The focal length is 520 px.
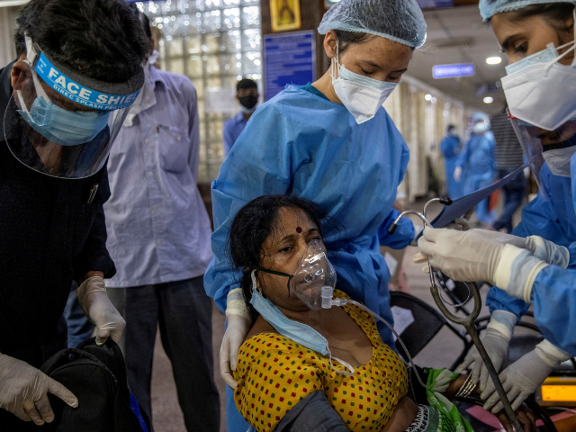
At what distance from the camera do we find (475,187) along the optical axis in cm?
733

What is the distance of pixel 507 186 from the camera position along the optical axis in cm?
525

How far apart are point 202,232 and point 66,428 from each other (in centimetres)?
119

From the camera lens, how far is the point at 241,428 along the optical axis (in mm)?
1488

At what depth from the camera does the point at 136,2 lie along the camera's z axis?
165 inches

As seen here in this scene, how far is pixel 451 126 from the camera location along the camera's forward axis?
33.2 ft

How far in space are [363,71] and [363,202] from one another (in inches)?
14.9

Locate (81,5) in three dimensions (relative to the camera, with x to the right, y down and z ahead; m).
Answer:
(-0.42, -0.43, 1.07)

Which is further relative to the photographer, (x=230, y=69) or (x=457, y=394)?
(x=230, y=69)

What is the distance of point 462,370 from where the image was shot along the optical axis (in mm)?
1568

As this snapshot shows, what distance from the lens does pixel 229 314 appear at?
1492 millimetres

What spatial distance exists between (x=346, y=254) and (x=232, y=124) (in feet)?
8.54

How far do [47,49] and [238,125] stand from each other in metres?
2.89

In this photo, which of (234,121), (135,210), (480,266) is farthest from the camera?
(234,121)

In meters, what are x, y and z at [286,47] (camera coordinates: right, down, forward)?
(-0.01, -1.16, 3.61)

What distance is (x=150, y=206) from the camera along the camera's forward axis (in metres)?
2.10

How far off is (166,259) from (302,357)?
95 cm

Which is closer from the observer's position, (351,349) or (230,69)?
(351,349)

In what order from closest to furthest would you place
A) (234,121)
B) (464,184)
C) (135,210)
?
1. (135,210)
2. (234,121)
3. (464,184)

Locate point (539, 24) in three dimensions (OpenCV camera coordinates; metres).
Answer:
(0.48, -0.37, 1.01)

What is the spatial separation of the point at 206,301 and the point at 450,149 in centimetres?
886

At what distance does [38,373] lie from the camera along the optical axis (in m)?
1.14

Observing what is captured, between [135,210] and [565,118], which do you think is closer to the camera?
[565,118]
